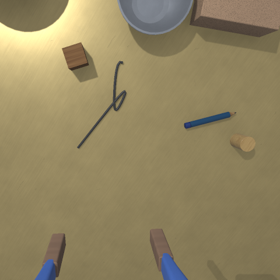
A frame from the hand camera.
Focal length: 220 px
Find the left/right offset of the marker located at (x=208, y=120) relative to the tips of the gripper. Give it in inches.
Right 7.5 inches.
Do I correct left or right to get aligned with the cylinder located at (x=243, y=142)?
Right.
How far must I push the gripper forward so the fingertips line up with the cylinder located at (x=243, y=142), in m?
Around 0.230 metres.
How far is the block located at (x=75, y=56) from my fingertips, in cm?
Around 28.9 centimetres.
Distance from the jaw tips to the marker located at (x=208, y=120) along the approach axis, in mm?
Around 256 millimetres.
